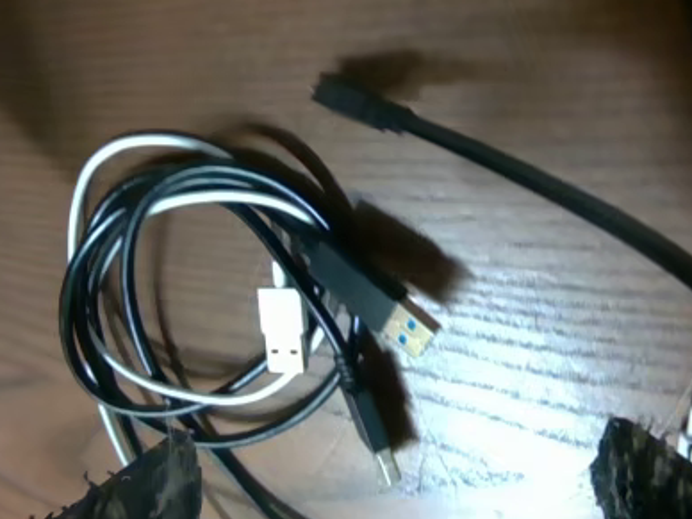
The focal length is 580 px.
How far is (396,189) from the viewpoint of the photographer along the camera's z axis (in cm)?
15.7

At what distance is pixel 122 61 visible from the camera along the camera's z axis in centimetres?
18.3

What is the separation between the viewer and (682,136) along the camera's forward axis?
0.12 metres

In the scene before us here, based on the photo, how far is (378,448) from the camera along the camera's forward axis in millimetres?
173

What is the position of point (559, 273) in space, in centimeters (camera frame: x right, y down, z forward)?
(5.5, 0.4, 14.5)

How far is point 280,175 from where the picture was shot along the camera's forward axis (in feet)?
0.56

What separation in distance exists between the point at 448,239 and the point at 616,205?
0.04 meters

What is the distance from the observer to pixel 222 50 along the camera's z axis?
0.17 m

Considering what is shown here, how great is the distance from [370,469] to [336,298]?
0.202 ft

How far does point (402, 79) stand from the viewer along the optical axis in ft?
0.49

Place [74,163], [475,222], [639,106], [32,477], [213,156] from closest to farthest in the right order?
[639,106]
[475,222]
[213,156]
[74,163]
[32,477]

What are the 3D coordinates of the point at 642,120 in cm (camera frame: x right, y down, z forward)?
(6.7, -3.2, 12.7)

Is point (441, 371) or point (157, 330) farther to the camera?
point (157, 330)

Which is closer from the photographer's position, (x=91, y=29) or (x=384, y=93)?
(x=384, y=93)

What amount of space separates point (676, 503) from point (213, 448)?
0.17 meters

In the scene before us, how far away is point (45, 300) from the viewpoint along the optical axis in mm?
232

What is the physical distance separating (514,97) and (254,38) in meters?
0.07

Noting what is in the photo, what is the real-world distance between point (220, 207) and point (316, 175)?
36 mm

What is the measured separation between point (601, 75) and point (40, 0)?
17.0cm

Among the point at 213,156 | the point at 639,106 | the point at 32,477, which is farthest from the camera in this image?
the point at 32,477

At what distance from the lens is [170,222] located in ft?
0.64

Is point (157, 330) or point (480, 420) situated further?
point (157, 330)

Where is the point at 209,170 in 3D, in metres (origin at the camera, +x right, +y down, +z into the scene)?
(-0.038, -0.025, 0.167)
